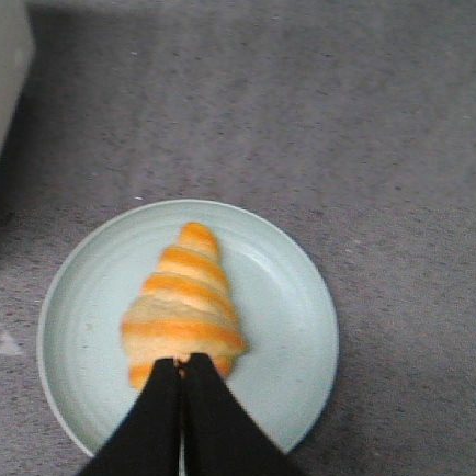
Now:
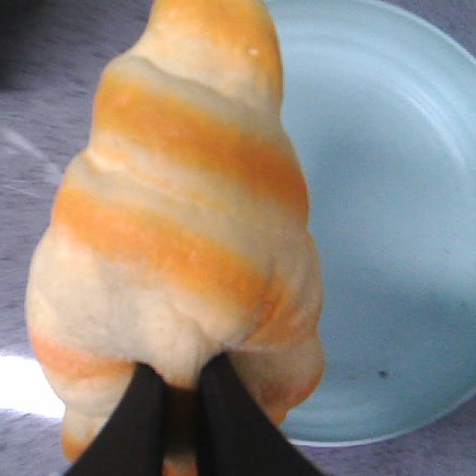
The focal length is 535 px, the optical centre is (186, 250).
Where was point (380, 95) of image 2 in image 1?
[231, 256]
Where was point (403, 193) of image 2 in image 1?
[254, 315]
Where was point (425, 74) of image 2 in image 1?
[253, 241]
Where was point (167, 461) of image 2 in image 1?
on the gripper
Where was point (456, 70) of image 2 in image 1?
[270, 237]
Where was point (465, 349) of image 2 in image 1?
[308, 412]
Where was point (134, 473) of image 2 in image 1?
on the gripper
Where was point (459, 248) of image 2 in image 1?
[295, 347]
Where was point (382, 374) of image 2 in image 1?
hidden
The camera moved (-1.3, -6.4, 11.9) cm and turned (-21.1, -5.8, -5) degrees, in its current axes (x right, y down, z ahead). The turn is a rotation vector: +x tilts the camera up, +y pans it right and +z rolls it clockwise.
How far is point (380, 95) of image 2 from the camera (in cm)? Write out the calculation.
Same point in image 1: (231, 256)
Lens distortion: small
With the camera's turn undone = (231, 256) rotated by (21.1, 5.8, 5) degrees = (300, 56)
Shift in x = 300 - 380 = -80 px
Pixels from centre = 300 - 186 = 114 px
Depth = (focal length * move right - pixels from centre * move ahead) / shift = (535 * (-1.3) - 114 * 11.9) / (-80) = (-695.5 - 1356.6) / (-80) = -2052.1 / (-80) = 25.7 cm
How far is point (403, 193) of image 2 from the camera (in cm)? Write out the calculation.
Same point in image 1: (254, 315)
Lens distortion: small
With the camera's turn undone = (254, 315) rotated by (21.1, 5.8, 5) degrees = (315, 123)
Shift in x = 315 - 403 = -88 px
Pixels from centre = 315 - 186 = 129 px
Depth = (focal length * move right - pixels from centre * move ahead) / shift = (535 * (-1.3) - 129 * 11.9) / (-88) = (-695.5 - 1535.1) / (-88) = -2230.6 / (-88) = 25.3 cm
